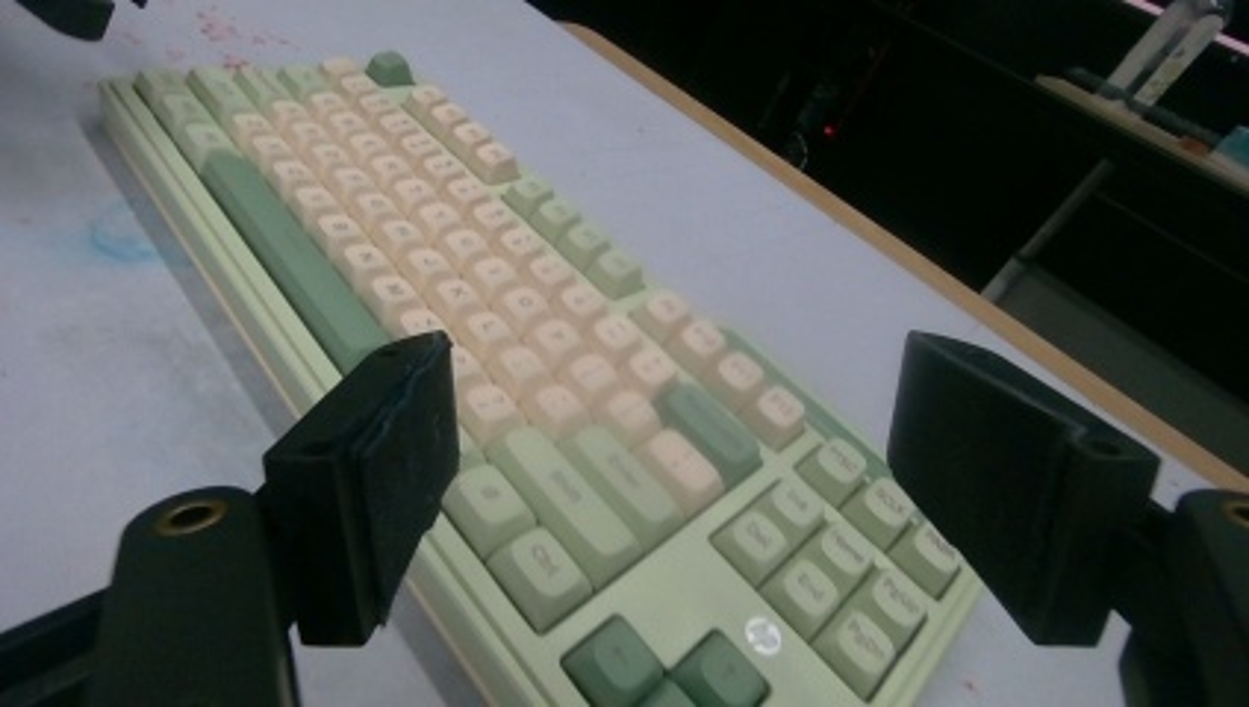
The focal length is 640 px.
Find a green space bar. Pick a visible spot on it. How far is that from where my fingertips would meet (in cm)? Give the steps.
Where the fingertips would meet: at (673, 390), depth: about 11.2 cm
Green space bar: at (346, 328), depth: about 19.6 cm
Forward = object depth - fingertip depth = 19.6 - 11.2 = 8.4 cm
Right of the fingertips: about -9.4 cm
Down from the fingertips: about -1.4 cm
Total distance = sqrt(forward^2 + right^2 + down^2) = sqrt(8.4^2 + (-9.4)^2 + (-1.4)^2) = 12.7 cm
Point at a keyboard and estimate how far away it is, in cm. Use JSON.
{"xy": [681, 552], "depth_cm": 18.1}
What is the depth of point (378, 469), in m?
0.070
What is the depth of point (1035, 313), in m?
1.497
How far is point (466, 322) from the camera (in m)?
0.213
